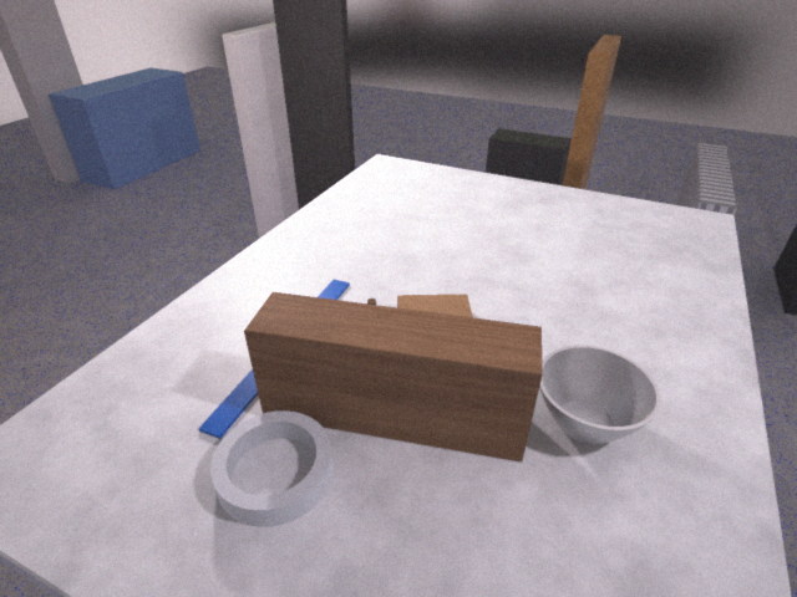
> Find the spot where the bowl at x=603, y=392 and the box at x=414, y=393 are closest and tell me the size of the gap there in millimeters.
6
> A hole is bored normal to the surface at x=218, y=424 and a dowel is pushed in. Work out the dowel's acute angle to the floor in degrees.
89
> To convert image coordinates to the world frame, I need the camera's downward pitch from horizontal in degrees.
36
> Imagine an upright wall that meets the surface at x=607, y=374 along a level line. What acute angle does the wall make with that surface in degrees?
26
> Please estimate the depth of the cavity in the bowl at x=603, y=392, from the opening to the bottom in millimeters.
50
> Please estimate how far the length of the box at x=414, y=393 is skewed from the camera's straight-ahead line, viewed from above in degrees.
78
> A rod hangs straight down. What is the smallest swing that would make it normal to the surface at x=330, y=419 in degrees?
90
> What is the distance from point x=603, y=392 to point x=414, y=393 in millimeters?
205
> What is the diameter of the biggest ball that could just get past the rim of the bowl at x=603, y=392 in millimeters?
100
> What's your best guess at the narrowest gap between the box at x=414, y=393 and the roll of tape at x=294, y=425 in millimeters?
6
